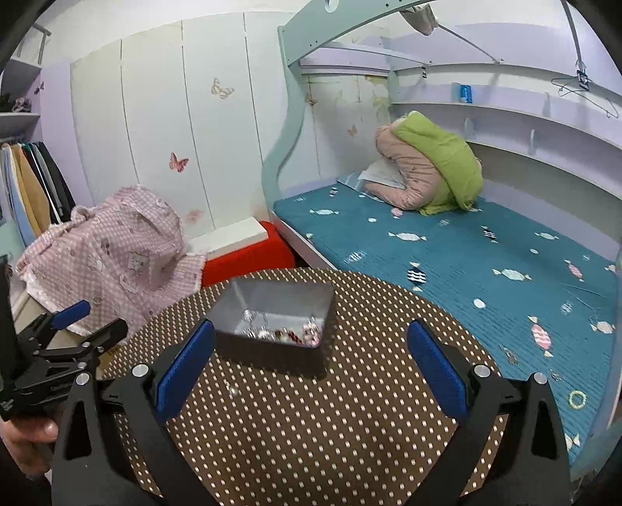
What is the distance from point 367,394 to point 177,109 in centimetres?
154.6

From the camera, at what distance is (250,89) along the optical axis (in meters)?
1.194

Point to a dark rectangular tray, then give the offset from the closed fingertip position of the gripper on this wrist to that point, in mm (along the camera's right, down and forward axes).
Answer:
(268,350), offset (-45, 64, 104)

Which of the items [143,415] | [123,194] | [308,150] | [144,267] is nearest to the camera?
[143,415]

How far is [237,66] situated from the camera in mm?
1085

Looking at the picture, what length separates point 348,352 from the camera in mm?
274

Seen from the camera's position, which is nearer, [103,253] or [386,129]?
[103,253]

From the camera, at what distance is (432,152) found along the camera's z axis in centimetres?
106.3

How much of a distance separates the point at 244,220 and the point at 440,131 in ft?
4.371

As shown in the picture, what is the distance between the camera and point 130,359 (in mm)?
277

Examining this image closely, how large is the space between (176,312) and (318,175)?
1477mm

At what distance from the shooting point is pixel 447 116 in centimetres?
124.1

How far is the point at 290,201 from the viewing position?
1556 millimetres

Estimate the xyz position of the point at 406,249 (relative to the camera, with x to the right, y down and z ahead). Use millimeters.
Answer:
(395, -17, 942)

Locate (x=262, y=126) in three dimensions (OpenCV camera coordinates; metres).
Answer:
(-0.306, -0.799, 1.341)

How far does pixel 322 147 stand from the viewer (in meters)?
1.576

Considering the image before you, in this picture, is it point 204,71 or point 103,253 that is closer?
point 103,253

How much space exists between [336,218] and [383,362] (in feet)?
3.483

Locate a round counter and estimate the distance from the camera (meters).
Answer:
(331, 427), 0.195 meters

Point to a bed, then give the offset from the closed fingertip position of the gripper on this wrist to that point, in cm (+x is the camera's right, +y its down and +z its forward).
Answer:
[466,250], offset (65.4, -5.1, 73.3)
